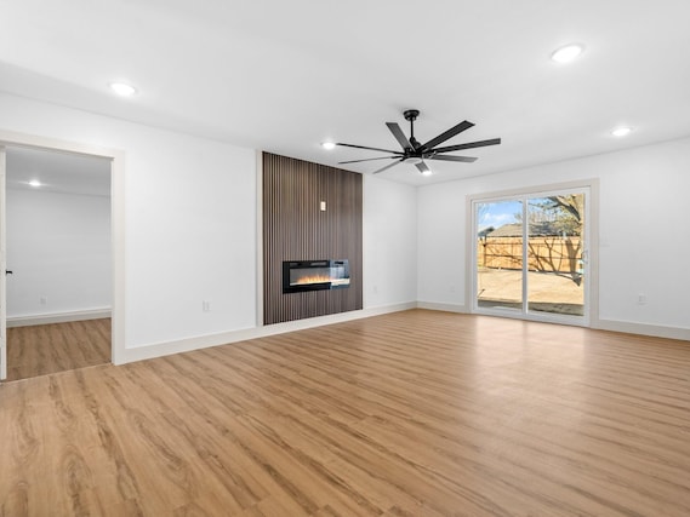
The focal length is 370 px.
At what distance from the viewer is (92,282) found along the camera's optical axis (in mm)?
6923

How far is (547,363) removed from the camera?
371 cm

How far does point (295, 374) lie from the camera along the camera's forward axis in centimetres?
347

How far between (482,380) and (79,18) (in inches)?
155

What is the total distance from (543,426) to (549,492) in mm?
729

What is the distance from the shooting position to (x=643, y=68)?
2.86 m

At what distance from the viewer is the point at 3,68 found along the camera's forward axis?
2.85m

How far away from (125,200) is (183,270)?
991 millimetres

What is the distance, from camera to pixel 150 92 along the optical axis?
3.29 metres

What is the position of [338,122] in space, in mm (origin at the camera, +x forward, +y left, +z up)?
(4040, 67, 1499)

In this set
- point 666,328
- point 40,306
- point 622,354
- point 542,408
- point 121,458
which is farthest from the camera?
point 40,306

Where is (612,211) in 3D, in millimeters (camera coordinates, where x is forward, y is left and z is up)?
(5222, -3848, 679)

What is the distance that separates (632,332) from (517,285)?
5.70ft

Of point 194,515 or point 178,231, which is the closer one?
point 194,515

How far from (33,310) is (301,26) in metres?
6.82

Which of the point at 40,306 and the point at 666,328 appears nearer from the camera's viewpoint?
the point at 666,328

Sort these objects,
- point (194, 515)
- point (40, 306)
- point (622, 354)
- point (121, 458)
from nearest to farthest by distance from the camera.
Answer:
point (194, 515), point (121, 458), point (622, 354), point (40, 306)

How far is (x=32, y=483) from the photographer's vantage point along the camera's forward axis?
185 cm

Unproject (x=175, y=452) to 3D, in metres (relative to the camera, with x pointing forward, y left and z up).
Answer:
(2.11, 0.98, -1.12)

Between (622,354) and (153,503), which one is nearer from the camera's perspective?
(153,503)

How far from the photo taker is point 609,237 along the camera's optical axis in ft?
17.3

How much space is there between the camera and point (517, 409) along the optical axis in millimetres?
2613

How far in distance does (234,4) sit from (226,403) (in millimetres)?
2697
